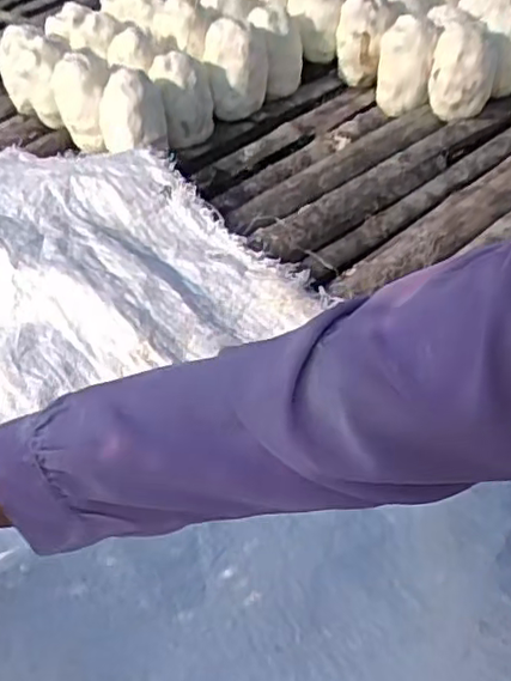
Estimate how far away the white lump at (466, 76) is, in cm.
93.8
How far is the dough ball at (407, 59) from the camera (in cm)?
96.8
